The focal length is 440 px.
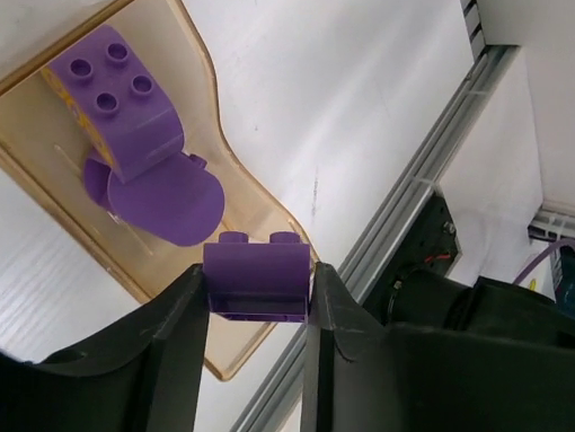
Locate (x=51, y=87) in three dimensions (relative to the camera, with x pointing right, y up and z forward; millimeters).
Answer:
(-100, 55, 182)

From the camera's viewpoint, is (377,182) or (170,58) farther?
(377,182)

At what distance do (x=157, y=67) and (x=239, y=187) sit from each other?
3.40 inches

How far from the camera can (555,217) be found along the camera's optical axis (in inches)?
25.22

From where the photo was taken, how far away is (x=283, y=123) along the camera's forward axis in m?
0.284

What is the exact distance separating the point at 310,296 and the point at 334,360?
40mm

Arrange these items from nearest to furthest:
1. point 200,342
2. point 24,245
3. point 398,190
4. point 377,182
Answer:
point 200,342, point 24,245, point 377,182, point 398,190

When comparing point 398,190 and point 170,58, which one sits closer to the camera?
point 170,58

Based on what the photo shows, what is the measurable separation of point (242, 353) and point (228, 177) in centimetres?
10.3

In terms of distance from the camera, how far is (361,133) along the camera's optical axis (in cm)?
34.1

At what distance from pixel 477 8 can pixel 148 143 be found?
0.407 meters

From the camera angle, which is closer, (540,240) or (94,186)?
(94,186)

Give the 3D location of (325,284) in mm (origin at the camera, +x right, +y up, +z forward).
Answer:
(10, -19, 121)

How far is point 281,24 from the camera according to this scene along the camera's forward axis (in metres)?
0.262

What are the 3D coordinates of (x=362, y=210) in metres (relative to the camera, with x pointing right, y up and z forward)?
(0.061, 0.004, 0.368)

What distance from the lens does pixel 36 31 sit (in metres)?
0.175

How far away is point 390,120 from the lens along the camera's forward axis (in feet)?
1.195

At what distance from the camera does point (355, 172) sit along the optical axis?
0.348m

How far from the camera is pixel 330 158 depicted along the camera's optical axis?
32.3 cm

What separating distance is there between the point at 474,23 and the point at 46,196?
0.422 m

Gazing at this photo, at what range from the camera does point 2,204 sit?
0.182m

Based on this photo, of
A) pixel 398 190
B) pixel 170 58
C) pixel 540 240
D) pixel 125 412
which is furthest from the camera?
pixel 540 240

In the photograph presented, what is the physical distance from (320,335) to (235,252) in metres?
0.049
